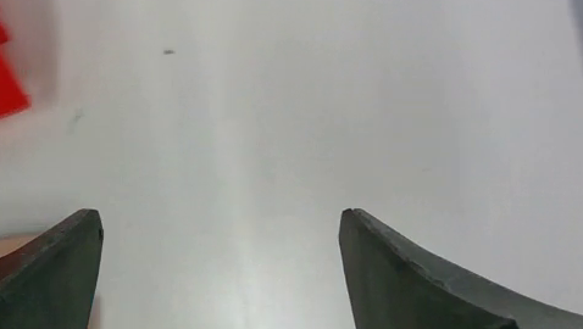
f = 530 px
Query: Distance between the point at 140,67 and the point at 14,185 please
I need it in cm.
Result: Approx. 11.3 centimetres.
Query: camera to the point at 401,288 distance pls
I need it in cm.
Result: Approx. 10.3 centimetres.
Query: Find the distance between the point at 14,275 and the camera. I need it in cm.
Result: Approx. 8.9 centimetres.
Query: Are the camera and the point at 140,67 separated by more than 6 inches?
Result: Yes.
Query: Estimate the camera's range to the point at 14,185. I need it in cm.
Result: Approx. 31.9 centimetres.
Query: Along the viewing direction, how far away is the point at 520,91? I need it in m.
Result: Approx. 0.393 metres.
